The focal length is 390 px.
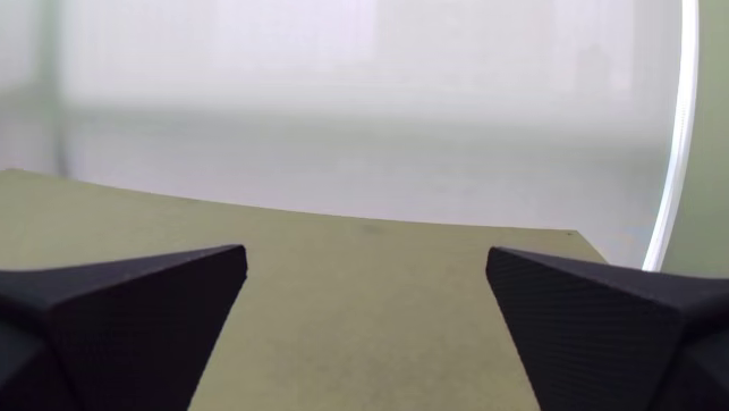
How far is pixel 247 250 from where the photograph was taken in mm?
450

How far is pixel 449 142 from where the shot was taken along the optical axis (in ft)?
2.032

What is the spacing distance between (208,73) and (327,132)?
241mm

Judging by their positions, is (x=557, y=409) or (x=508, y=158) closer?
(x=557, y=409)

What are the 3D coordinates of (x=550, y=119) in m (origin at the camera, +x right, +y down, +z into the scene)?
(0.312, -0.137, 0.588)

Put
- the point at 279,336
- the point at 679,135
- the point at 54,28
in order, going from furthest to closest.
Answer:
the point at 54,28, the point at 679,135, the point at 279,336

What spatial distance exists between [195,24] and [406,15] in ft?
1.216

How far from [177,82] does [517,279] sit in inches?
27.54

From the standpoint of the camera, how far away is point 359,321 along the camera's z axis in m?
0.335

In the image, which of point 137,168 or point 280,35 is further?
point 137,168

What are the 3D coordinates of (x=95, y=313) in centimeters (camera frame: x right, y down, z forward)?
(-4.3, 1.9, 5.1)

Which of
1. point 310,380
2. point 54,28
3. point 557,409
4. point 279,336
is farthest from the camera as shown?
point 54,28

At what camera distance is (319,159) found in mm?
649

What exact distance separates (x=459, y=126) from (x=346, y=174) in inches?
8.02

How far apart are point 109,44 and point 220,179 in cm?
37.4

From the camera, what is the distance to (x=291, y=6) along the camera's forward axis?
56.7cm

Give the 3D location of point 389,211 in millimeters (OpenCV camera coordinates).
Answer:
(43, 11, 667)

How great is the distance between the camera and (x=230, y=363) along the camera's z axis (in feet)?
0.876

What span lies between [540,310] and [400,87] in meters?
0.558

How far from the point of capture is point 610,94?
560 millimetres

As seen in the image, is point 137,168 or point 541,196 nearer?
point 541,196

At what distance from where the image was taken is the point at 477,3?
53.7 cm

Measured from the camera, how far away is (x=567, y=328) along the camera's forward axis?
0.227ft
